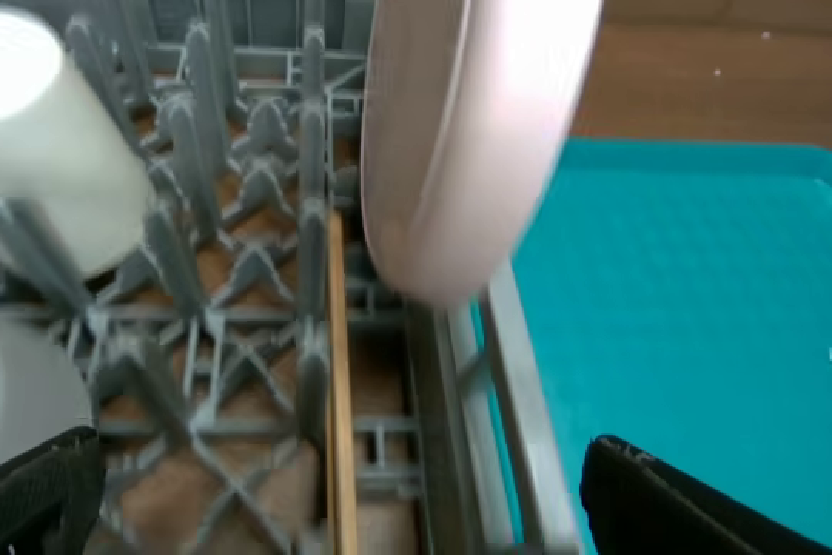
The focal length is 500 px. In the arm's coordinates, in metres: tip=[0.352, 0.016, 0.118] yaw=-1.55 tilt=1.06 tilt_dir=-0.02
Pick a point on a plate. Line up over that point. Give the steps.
Plate: at (470, 139)
Going straight down, the gripper lands at: (323, 530)
Error right in the picture ≈ 0.027 m
Error up in the picture ≈ 0.065 m
Picture right, in the arm's axes = (cos(yaw), sin(yaw)) = (cos(-1.55), sin(-1.55)) = (0.021, -1.000)
Picture up, in the arm's axes = (-sin(yaw), cos(yaw)) = (1.000, 0.021)
Move = error right × picture right + error up × picture up = 0.027 × (0.021, -1.000) + 0.065 × (1.000, 0.021) = (0.066, -0.026) m
Goal = tip + move = (0.352, 0.016) + (0.066, -0.026) = (0.418, -0.010) m
Length of the move = √(0.066² + (-0.026)²) = 0.071 m
Lined up to begin with (within 0.02 m)? 0.071 ≥ 0.02, so no
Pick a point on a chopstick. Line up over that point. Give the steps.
Chopstick: at (344, 384)
Going straight down, the gripper lands at: (323, 530)
Error right in the picture ≈ 0.006 m
Error up in the picture ≈ 0.050 m
Picture right, in the arm's axes = (cos(yaw), sin(yaw)) = (cos(-1.55), sin(-1.55)) = (0.021, -1.000)
Picture up, in the arm's axes = (-sin(yaw), cos(yaw)) = (1.000, 0.021)
Move = error right × picture right + error up × picture up = 0.006 × (0.021, -1.000) + 0.050 × (1.000, 0.021) = (0.050, -0.005) m
Goal = tip + move = (0.352, 0.016) + (0.050, -0.005) = (0.402, 0.011) m
Length of the move = √(0.050² + (-0.005)²) = 0.050 m
Lined up to begin with (within 0.02 m)? 0.050 ≥ 0.02, so no
